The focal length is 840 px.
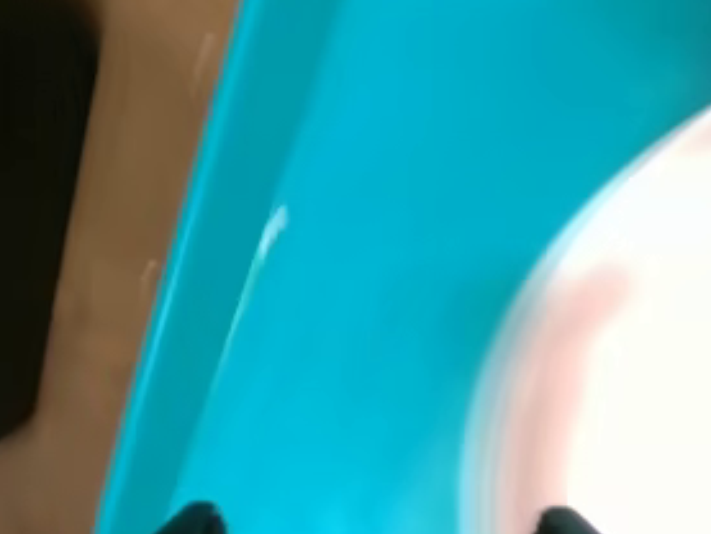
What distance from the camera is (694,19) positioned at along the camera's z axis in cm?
13.3

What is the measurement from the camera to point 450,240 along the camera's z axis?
171 millimetres

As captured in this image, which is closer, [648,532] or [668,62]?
[668,62]

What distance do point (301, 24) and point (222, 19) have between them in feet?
0.115

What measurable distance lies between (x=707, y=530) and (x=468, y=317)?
0.060 meters

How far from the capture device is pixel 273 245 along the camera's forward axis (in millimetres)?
201

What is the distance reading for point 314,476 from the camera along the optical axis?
21.1 cm

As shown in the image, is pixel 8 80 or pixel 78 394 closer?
pixel 8 80

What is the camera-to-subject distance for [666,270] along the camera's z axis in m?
0.144

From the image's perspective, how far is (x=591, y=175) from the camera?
0.150 metres

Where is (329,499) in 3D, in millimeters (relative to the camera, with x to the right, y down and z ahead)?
(-6, 58, 210)

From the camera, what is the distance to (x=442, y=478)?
18.7cm

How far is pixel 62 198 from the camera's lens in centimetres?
24.7

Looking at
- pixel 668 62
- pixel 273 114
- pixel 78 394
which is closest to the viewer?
pixel 668 62

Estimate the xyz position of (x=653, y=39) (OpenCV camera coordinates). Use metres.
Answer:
(0.050, -0.038, 0.138)

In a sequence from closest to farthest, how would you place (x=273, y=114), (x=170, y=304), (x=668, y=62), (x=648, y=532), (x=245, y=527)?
1. (x=668, y=62)
2. (x=648, y=532)
3. (x=273, y=114)
4. (x=170, y=304)
5. (x=245, y=527)

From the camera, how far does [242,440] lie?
22.4 cm

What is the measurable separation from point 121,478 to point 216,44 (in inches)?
4.85

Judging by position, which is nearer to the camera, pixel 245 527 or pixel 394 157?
pixel 394 157

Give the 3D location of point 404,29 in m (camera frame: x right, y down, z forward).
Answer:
(0.010, -0.048, 0.166)

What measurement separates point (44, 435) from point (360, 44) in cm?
19.2

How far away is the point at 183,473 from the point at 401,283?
102 millimetres

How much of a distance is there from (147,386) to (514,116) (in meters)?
0.122
